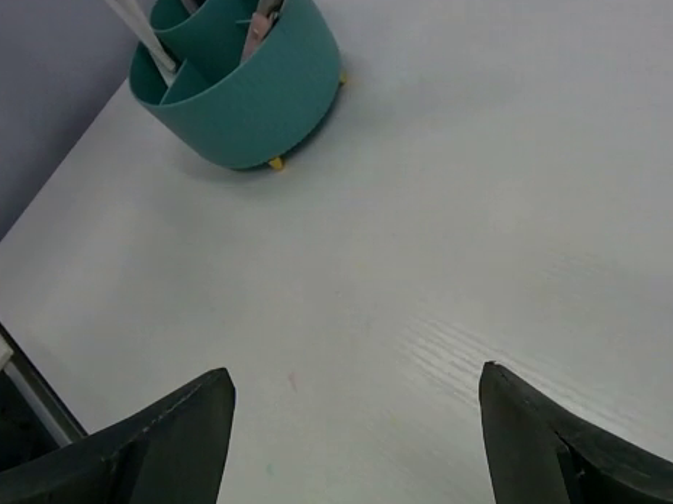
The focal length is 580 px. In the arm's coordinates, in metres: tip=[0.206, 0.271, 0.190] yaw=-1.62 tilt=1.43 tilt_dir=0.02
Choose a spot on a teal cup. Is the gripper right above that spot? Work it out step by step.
Teal cup: at (242, 115)
Spot straight below the gripper: (516, 502)
Offset right in the picture ≈ -0.134 m
Offset up in the picture ≈ 0.258 m
Picture right, in the arm's axes = (cos(yaw), sin(yaw)) = (cos(-1.62), sin(-1.62)) = (-0.049, -0.999)
Picture up, in the arm's axes = (-sin(yaw), cos(yaw)) = (0.999, -0.049)
Move = offset right · picture right + offset up · picture up = -0.134 · (-0.049, -0.999) + 0.258 · (0.999, -0.049) = (0.264, 0.121) m
Target = tip + move = (0.206, 0.271) + (0.264, 0.121) = (0.470, 0.392) m
Length of the move = √(0.264² + 0.121²) = 0.290 m
Lined up (within 0.02 m)? 0.290 ≥ 0.02, so no
